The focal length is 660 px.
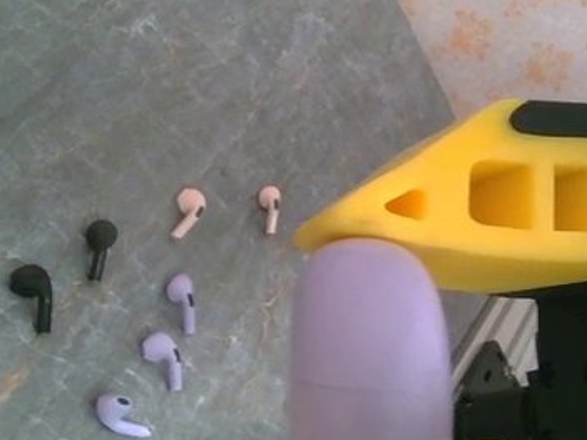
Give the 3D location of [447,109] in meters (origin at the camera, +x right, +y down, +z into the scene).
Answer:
(0.165, -0.118, 0.691)

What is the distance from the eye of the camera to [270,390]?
40.2 centimetres

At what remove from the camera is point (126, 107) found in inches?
15.52

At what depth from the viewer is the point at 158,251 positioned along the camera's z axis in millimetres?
377

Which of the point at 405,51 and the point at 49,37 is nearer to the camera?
the point at 49,37

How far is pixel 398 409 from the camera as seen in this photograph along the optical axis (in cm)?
7.2

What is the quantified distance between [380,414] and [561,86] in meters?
0.690

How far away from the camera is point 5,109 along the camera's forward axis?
1.122 ft

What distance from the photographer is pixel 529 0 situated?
66.7cm

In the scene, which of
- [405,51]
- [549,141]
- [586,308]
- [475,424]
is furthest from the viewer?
[405,51]

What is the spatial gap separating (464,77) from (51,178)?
522 millimetres

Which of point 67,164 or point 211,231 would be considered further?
point 211,231

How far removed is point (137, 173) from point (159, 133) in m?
0.033

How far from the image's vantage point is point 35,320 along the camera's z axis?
1.039 feet

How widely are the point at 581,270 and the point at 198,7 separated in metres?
0.412

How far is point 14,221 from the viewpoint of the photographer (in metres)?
0.326

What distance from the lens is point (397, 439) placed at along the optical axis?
7.2cm

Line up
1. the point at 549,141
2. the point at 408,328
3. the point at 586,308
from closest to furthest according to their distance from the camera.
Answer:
1. the point at 408,328
2. the point at 549,141
3. the point at 586,308

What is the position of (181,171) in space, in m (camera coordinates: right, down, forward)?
(-0.066, -0.029, 0.408)

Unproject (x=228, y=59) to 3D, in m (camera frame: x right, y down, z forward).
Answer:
(-0.044, -0.112, 0.470)

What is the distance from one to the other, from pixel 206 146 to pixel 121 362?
0.151 meters

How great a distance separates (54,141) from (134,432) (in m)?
0.153
